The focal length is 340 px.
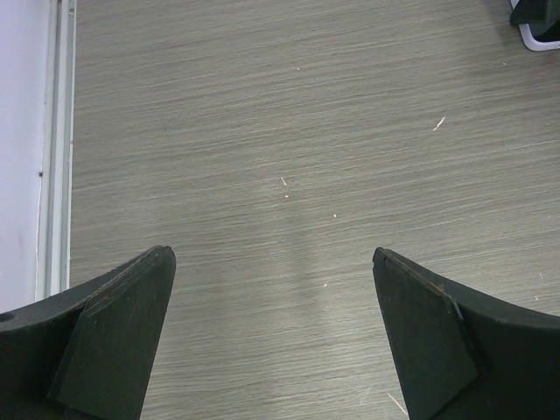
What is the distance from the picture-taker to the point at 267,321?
338mm

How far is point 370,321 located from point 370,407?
7.6cm

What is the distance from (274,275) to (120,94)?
11.47 inches

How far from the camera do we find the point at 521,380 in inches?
2.42

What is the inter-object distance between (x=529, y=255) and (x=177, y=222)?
0.362m

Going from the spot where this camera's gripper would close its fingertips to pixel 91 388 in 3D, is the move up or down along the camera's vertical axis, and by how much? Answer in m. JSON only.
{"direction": "down", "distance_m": 0.025}

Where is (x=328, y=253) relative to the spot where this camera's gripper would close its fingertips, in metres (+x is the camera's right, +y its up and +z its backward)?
(0.052, -0.024, -0.202)

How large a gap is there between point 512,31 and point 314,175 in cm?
30.0

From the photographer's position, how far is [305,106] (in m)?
0.398

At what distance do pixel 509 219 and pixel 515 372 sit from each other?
13.59 inches

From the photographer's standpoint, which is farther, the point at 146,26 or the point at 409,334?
the point at 146,26

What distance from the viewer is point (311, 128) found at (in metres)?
0.390

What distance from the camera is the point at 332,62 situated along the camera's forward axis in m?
0.411

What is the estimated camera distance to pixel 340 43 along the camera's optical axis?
417 millimetres

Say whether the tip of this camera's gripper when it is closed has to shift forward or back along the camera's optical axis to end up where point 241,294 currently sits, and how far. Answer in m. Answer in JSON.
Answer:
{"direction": "forward", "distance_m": 0.197}

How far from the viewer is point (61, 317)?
0.236 ft

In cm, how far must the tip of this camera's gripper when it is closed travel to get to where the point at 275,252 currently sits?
20.7

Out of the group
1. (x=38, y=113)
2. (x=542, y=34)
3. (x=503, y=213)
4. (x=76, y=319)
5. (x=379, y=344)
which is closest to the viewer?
(x=76, y=319)

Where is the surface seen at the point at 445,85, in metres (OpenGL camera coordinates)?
(0.191, 0.146, -0.393)

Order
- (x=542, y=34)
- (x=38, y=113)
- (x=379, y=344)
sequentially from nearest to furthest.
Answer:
(x=379, y=344)
(x=542, y=34)
(x=38, y=113)

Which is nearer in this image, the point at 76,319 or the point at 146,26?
the point at 76,319

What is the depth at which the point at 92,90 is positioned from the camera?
0.423m

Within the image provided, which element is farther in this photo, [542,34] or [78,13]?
[78,13]

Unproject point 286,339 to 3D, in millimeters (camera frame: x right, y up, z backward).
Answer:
(6, -124, -332)

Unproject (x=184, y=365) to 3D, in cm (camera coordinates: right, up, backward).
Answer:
(-9.4, -14.9, -33.2)

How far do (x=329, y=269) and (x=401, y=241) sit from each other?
3.09 inches

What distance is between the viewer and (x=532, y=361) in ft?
0.189
